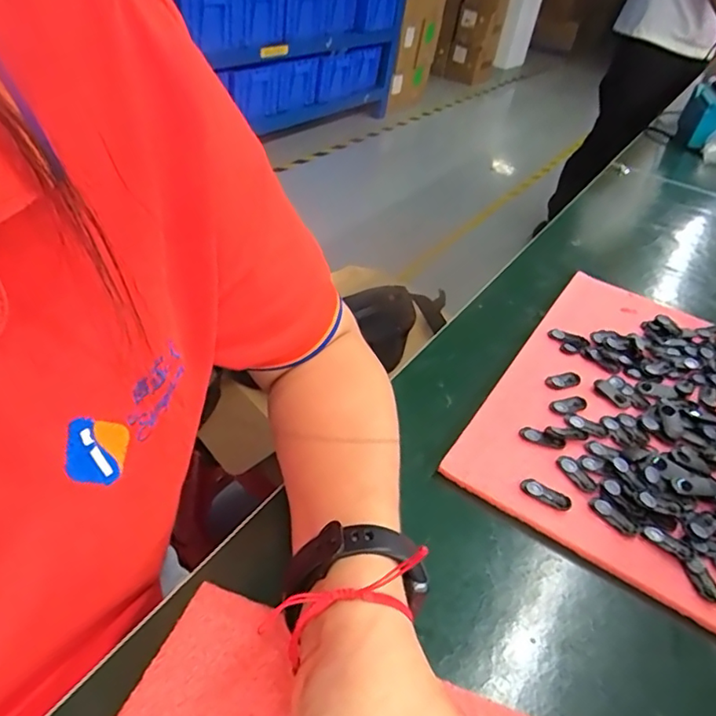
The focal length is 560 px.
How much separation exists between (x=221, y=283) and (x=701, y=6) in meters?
2.222

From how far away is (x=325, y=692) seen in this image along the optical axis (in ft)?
0.589

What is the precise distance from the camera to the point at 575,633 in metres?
0.294

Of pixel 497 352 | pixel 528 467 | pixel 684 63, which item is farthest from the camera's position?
pixel 684 63

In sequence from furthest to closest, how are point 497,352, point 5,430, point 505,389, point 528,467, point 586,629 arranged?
point 497,352, point 505,389, point 528,467, point 586,629, point 5,430

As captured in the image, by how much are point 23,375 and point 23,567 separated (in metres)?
0.069

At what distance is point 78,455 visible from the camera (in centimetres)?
20.7

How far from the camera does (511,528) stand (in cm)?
34.4

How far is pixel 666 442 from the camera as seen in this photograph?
1.328 feet

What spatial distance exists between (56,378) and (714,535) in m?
0.369

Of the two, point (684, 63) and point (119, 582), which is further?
point (684, 63)

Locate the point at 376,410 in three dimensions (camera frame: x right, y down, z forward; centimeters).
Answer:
(1.1, 3.0, 32.7)

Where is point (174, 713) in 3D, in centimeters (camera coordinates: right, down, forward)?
(-7.7, 14.9, 23.6)

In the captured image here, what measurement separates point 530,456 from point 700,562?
11.2 centimetres

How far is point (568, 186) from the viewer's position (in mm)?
2059

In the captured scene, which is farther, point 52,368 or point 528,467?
point 528,467

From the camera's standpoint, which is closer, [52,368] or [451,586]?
[52,368]

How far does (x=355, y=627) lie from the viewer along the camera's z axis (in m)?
0.194

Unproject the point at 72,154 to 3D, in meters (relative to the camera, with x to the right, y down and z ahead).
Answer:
(-0.093, -0.067, 0.184)

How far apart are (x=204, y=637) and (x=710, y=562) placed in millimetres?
285

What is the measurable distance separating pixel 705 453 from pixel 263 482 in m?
0.485

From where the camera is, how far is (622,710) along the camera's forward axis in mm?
268

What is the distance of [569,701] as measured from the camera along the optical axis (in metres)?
0.270
